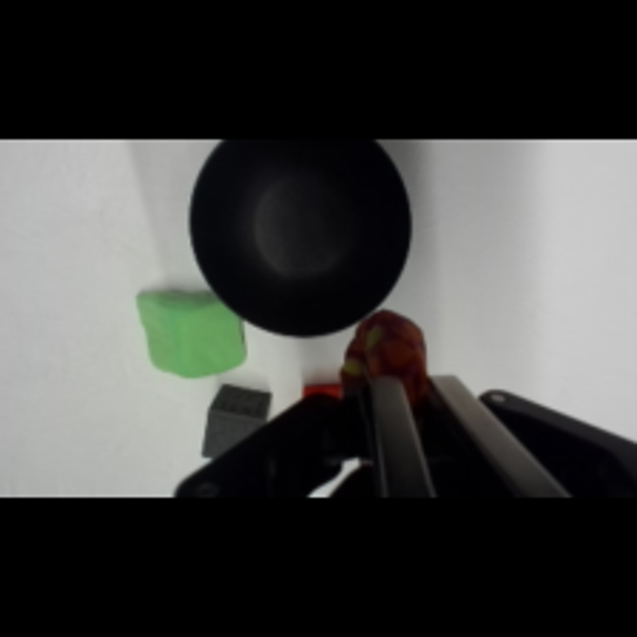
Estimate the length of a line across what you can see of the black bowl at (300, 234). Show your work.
Actual span ~ 17.6 cm
Edge pixels: (191, 238), (408, 238)
Apparent span = 408 - 191 = 217 px
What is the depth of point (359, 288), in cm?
31.4
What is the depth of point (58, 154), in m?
0.315
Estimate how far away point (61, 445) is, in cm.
40.1
